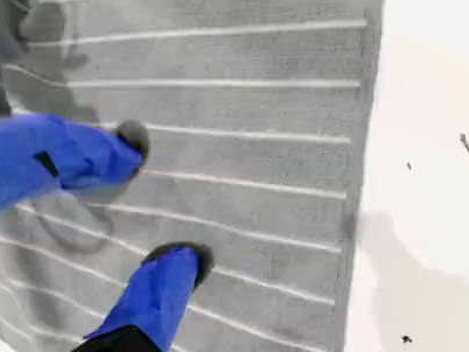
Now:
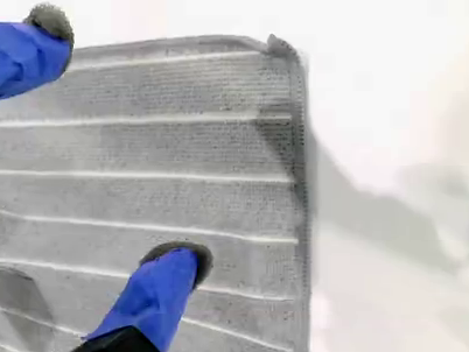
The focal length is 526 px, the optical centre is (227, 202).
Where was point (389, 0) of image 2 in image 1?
out of view
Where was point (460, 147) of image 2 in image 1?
out of view
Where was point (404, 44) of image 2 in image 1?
out of view
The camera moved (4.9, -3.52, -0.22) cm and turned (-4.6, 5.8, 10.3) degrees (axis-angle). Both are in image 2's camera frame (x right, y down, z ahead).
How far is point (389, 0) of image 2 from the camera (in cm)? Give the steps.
In image 1: out of view, so can't triangulate
Estimated depth ≈ 16.6 cm
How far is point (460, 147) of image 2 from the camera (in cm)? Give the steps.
In image 1: out of view, so can't triangulate
Estimated depth ≈ 16.8 cm
